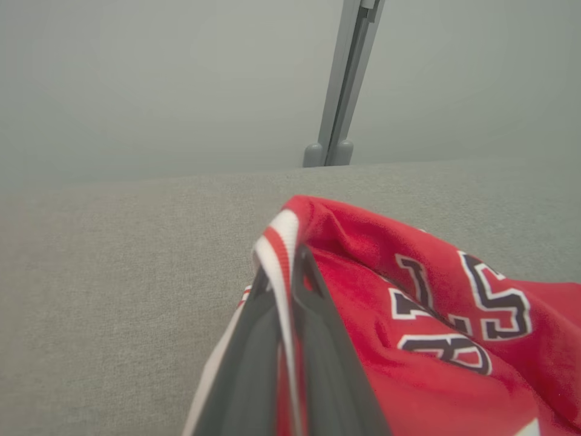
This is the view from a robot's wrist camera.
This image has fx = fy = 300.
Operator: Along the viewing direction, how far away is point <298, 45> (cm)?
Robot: 47
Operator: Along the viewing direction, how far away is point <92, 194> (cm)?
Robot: 29
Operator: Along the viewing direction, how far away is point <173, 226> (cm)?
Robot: 26
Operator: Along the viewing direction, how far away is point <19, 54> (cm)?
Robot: 38
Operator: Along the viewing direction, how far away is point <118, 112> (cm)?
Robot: 47
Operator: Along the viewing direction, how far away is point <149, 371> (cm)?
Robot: 18
